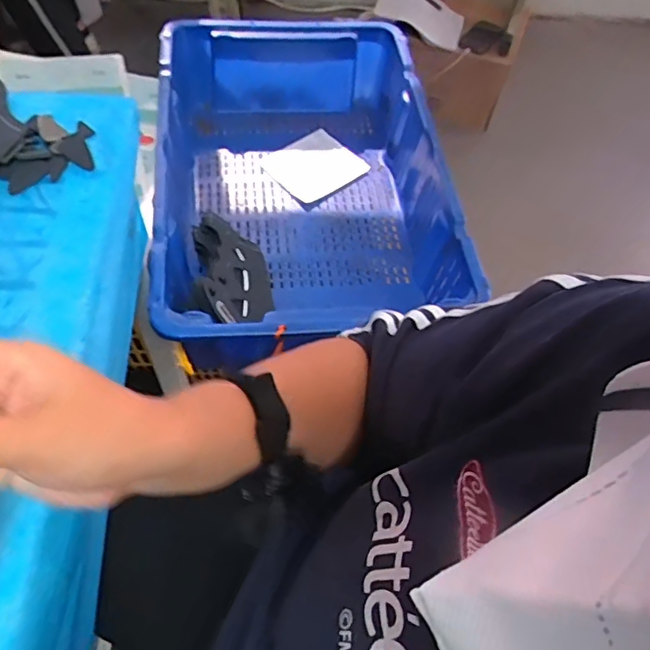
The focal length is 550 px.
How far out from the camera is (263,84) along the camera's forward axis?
112.0cm

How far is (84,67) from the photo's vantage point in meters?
1.190

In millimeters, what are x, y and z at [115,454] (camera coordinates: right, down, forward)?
(-96, 59, 250)

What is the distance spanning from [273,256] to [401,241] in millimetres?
234

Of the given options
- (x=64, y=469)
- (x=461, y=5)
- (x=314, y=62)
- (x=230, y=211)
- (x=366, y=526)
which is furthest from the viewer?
(x=461, y=5)

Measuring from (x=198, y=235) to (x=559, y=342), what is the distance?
2.164 ft

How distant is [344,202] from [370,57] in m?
0.323

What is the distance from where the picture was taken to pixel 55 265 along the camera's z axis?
17.14 inches

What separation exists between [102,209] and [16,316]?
122 millimetres

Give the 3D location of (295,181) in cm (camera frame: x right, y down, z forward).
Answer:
(-6.0, -28.8, 110.2)

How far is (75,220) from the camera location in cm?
46.1

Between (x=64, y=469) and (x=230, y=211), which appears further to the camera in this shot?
(x=230, y=211)

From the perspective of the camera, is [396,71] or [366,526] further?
[396,71]

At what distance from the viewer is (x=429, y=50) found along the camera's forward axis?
5.703 feet

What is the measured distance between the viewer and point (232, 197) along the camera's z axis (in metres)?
1.012

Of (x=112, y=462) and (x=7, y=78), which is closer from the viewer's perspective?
(x=112, y=462)

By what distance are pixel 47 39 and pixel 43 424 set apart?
1.579m

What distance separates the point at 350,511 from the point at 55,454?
185mm

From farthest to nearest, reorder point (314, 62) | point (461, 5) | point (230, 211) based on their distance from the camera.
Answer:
point (461, 5), point (314, 62), point (230, 211)

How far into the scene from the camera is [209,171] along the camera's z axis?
104.7cm

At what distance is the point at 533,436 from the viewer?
0.263 m

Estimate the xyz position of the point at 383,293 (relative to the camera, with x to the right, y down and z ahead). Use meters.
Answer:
(0.099, -0.054, 0.928)

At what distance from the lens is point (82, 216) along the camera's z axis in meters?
0.464
